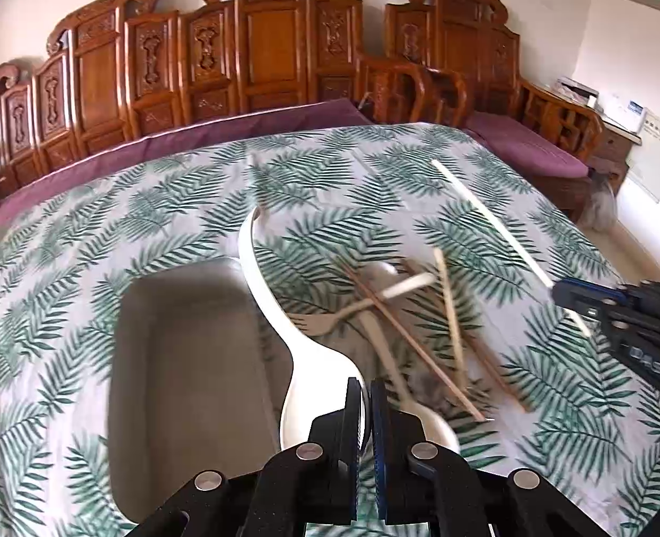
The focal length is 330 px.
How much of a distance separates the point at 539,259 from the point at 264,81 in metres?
1.137

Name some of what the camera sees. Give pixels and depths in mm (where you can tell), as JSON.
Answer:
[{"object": "leaf-print tablecloth", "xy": [102, 242], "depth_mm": 393}, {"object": "white ladle", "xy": [261, 285]}, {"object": "grey bin", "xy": [186, 370], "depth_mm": 254}]

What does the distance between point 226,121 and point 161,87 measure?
1.096 ft

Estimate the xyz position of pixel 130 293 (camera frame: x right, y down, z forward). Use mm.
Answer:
(-180, 17, 252)

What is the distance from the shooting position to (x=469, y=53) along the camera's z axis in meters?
1.144

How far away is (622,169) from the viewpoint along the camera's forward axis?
113.7 centimetres

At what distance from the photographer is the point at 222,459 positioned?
7.95 inches

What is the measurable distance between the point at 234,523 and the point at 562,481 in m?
0.263

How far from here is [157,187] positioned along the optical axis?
1.625 feet

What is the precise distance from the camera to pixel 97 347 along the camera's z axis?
27.0 cm

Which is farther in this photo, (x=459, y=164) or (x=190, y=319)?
(x=459, y=164)

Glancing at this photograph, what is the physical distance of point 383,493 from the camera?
6.4cm

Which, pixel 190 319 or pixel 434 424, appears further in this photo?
pixel 190 319

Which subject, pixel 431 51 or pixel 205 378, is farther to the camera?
pixel 431 51

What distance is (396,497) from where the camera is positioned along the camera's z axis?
0.201 ft

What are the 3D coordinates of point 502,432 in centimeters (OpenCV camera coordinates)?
(13.8, 13.1, 21.2)

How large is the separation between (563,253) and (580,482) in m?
0.320

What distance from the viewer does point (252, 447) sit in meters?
0.210
